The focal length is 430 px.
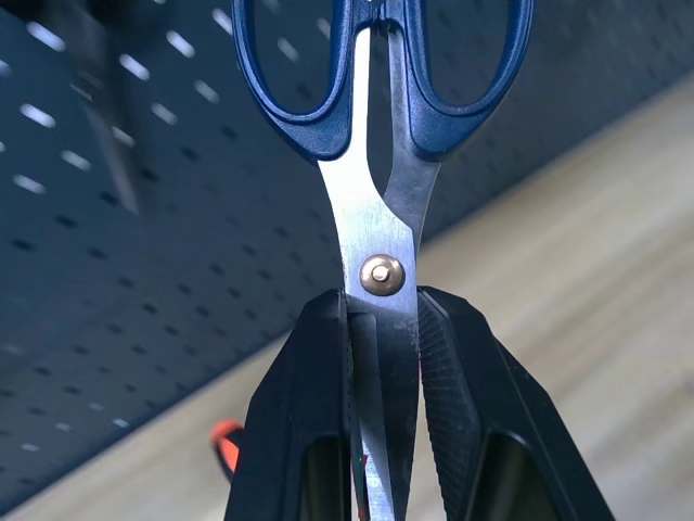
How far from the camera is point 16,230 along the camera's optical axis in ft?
0.705

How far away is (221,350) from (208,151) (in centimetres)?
15.7

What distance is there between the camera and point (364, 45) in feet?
0.311

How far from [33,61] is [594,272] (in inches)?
12.58

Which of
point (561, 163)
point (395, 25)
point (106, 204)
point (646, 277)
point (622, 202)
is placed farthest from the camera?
point (561, 163)

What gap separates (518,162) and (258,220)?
0.215 meters

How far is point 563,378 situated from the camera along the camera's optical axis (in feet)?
0.774

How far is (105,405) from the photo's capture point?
305mm

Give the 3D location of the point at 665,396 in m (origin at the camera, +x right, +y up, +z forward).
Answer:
(0.161, -0.068, 0.213)

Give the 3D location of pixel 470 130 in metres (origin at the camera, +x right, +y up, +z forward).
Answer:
(0.027, 0.029, 0.093)

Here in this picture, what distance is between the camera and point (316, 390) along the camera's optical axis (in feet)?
0.213

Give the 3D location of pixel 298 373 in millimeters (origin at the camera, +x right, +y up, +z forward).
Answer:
(-8, -18, 68)

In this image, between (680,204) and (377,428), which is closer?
(377,428)

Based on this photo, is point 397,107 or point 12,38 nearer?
point 397,107

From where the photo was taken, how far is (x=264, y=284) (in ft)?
0.997

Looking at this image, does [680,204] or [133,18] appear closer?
[133,18]

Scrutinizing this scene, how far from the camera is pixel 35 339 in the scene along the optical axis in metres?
0.256

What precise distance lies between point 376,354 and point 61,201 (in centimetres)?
20.1

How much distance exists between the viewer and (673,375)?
217 mm

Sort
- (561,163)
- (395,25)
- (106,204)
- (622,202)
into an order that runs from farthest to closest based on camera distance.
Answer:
(561,163) > (622,202) > (106,204) > (395,25)

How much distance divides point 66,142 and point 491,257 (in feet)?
0.873

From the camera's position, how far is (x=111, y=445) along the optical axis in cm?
32.3

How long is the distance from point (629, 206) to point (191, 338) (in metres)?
0.324
